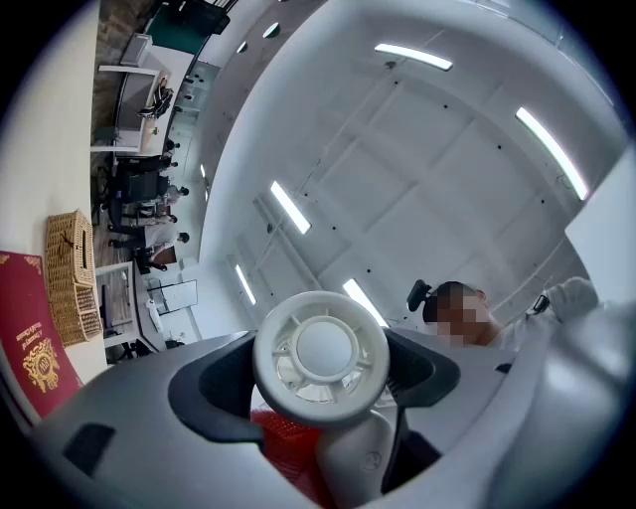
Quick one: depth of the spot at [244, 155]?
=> 109.3 in.
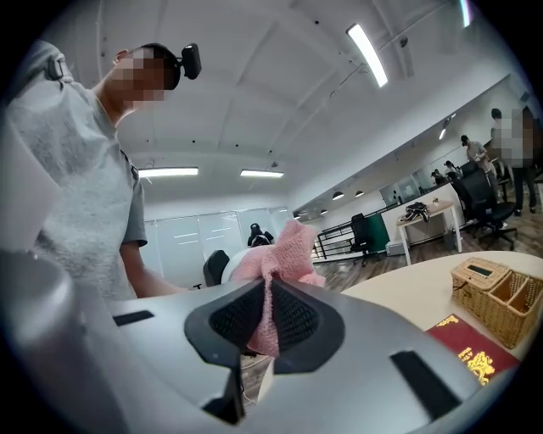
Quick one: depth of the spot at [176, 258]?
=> 101.7 in.
